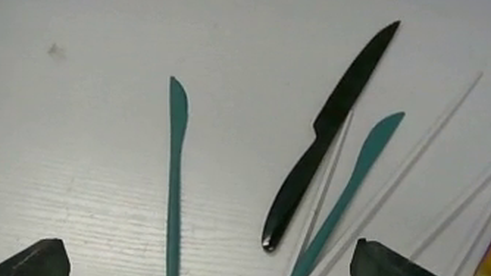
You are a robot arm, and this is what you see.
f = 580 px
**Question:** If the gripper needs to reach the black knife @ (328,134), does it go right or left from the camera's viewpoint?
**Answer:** Right

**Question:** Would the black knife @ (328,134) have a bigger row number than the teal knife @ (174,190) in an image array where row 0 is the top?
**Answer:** No

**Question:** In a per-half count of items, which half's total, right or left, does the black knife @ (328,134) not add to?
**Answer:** Left

